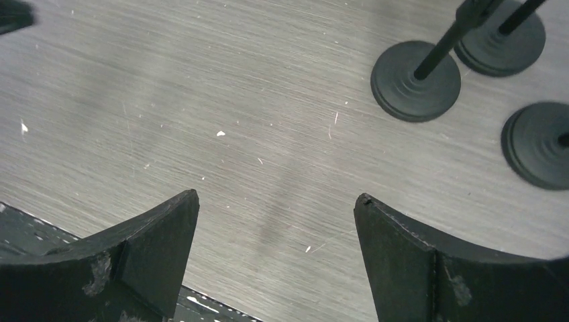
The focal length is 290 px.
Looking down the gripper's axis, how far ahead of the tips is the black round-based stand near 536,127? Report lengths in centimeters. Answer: 17.4 cm in the pointing direction.
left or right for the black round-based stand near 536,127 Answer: From what I can see, right.
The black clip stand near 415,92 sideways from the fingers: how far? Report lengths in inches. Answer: It's 6.8 in to the right.
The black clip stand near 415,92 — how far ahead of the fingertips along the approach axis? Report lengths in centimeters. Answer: That'd be 22.0 cm.
